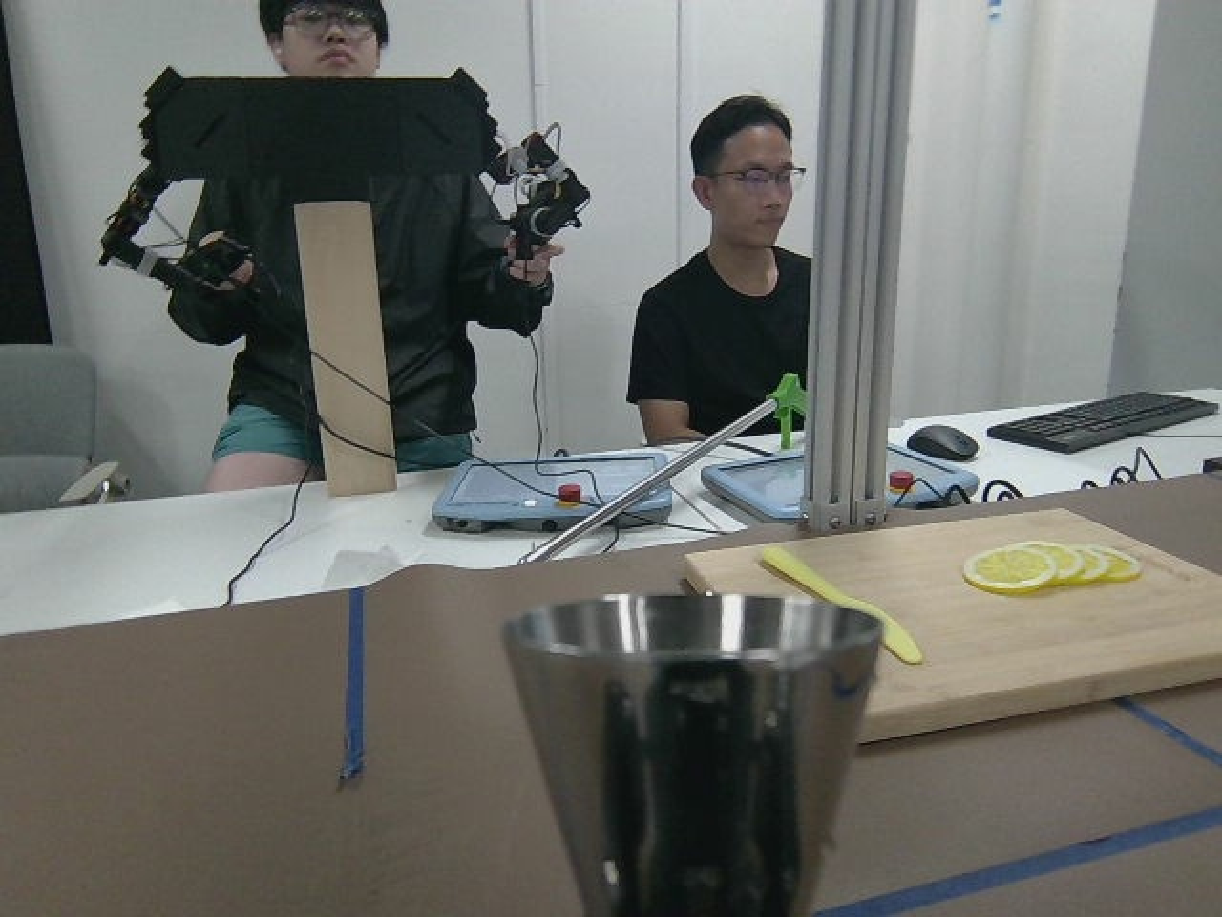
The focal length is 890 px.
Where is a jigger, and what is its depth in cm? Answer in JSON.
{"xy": [694, 721], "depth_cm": 9.9}
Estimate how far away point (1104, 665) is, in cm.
48.1
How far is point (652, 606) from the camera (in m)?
0.16
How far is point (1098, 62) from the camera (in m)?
2.30
